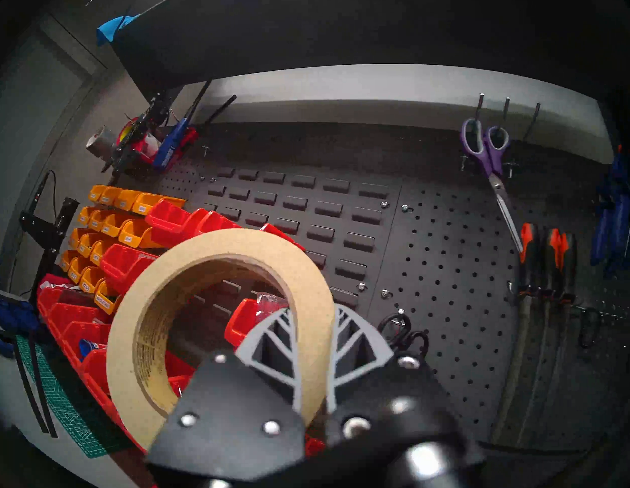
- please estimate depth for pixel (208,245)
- 13.5 centimetres
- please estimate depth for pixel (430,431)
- 5.0 centimetres
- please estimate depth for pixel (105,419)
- 34.0 centimetres
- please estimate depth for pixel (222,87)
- 92.6 centimetres
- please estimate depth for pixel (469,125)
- 33.3 centimetres
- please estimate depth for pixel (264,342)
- 9.1 centimetres
